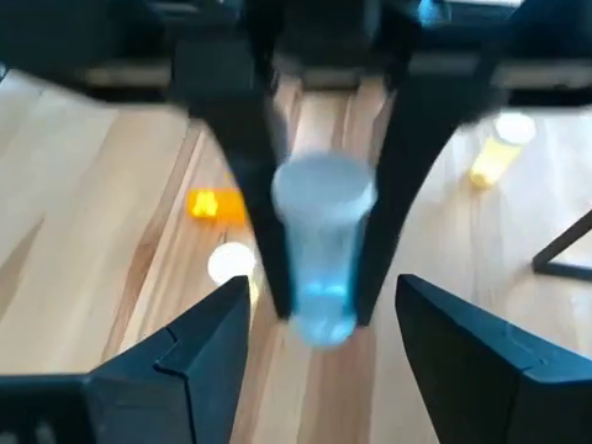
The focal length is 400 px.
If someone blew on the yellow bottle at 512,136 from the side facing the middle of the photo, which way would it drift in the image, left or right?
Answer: Right
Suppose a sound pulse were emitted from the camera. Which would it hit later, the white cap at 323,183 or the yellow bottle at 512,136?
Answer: The yellow bottle
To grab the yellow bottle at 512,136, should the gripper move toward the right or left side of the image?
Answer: Right
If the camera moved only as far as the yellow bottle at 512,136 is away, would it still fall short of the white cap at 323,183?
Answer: No
